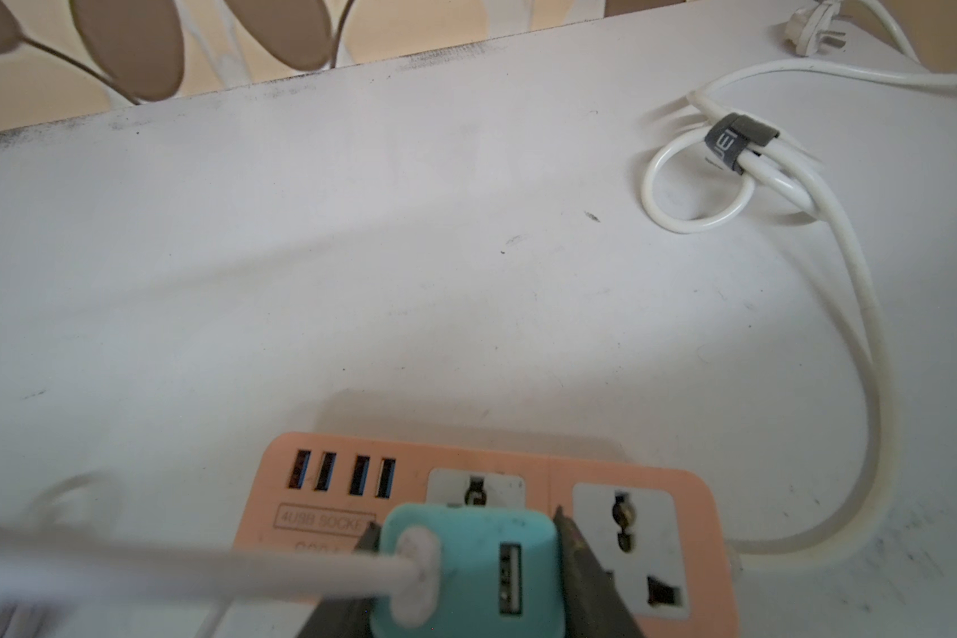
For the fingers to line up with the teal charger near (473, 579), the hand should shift 0.2 centimeters right.
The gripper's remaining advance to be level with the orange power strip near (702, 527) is 2.5 centimeters.
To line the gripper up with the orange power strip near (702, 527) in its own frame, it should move 8.0 centimeters right and 2.4 centimeters down.
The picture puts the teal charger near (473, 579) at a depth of 7.4 centimeters.
